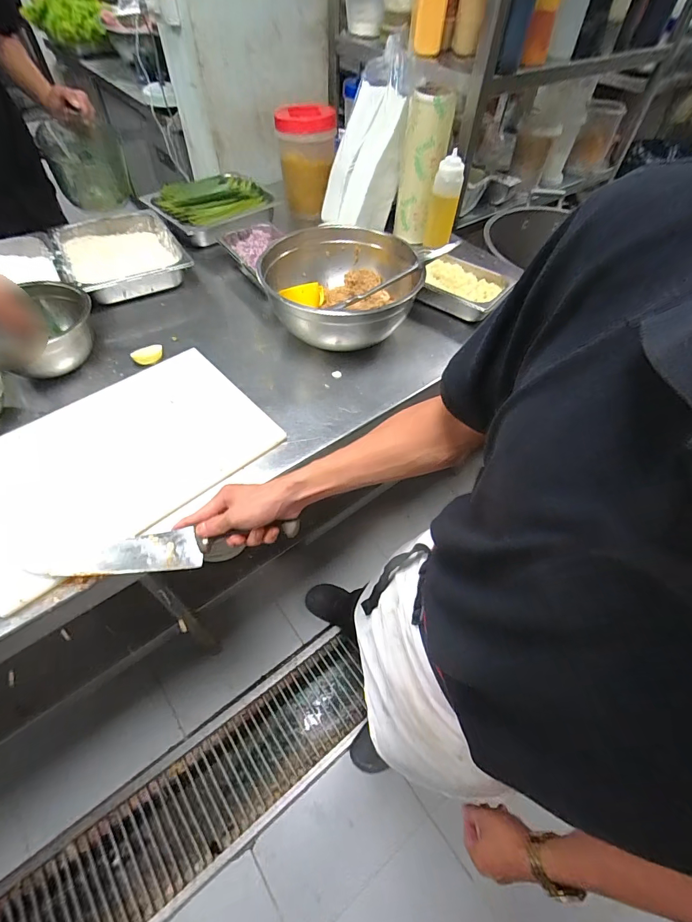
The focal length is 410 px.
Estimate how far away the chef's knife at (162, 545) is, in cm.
55.0
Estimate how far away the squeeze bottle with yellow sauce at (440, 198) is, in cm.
99.2
